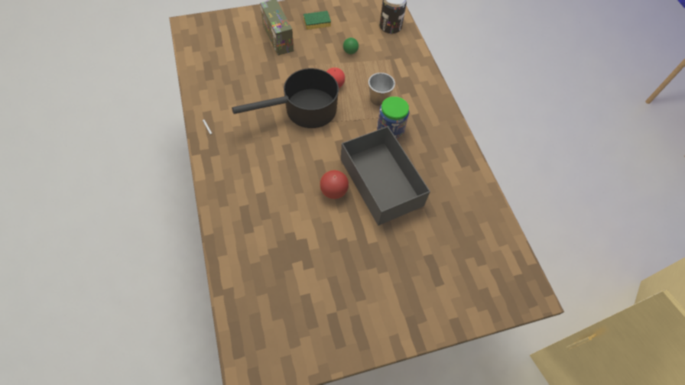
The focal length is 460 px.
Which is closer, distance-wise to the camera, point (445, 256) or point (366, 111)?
point (445, 256)

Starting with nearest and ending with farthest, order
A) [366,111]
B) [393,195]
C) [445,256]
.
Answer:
[445,256], [393,195], [366,111]

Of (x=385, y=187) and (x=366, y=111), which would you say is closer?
(x=385, y=187)

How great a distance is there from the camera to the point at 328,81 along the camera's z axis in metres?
1.490

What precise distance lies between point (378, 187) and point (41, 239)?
1.606 metres

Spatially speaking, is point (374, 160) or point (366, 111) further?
point (366, 111)

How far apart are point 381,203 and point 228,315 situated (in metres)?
0.520

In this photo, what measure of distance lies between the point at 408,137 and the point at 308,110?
331mm

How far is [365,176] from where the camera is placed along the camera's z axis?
1.388m

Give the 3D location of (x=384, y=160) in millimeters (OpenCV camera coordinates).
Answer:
(130, -97, 1419)

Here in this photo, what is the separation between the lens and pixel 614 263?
2.111 m

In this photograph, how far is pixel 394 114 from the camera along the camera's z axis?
53.99 inches

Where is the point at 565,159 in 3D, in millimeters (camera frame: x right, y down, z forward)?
(1151, -172, 2390)

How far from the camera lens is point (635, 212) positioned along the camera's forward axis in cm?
225.0

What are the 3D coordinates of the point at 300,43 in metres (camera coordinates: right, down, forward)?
(-0.152, -0.535, 1.659)

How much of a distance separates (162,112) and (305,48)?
1130 millimetres

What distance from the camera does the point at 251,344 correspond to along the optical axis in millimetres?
1137

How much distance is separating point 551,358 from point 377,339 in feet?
3.127

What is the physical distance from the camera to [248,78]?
5.136 feet

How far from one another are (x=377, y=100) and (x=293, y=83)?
10.81 inches

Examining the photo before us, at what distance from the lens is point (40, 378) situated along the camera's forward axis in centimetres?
177.2

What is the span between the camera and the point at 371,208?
1303 mm

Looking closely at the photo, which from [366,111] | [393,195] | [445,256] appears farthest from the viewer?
[366,111]
